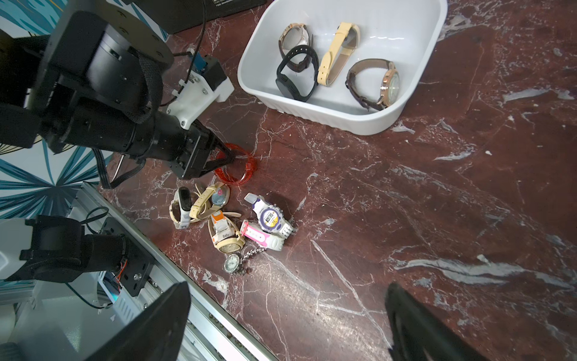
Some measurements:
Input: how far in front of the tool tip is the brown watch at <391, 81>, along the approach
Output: approximately 19.6 cm
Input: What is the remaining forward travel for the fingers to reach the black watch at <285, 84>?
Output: approximately 25.7 cm
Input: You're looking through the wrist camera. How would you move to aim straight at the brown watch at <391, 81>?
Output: 12.5 cm right and 7.5 cm up
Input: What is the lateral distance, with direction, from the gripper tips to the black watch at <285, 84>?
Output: 0.1 cm right
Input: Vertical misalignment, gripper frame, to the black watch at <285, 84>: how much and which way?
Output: 6.9 cm up
